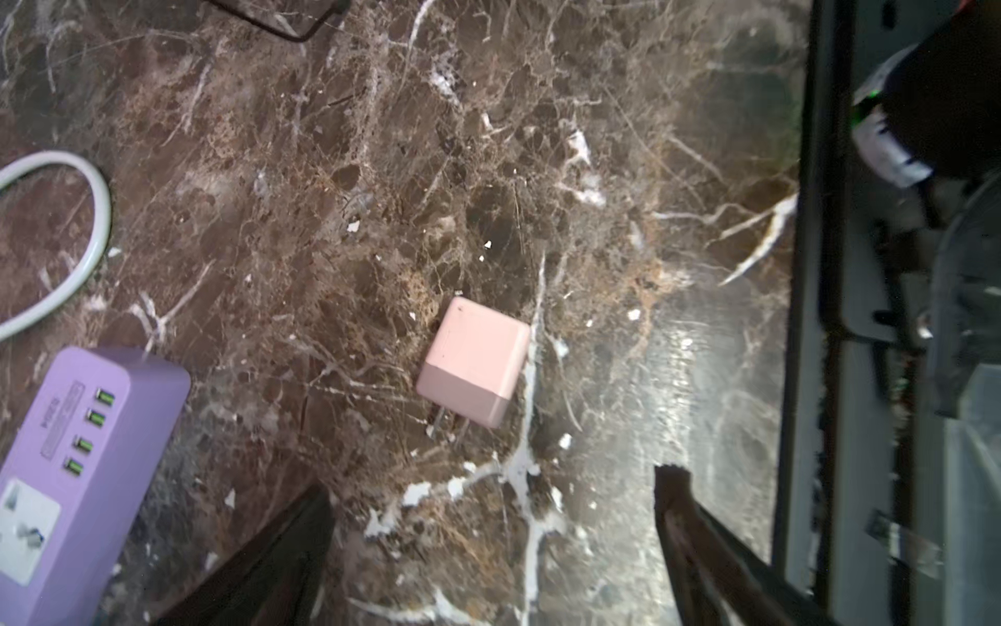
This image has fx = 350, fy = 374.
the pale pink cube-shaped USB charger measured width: 4.1 cm
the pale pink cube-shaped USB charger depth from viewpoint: 15.5 cm
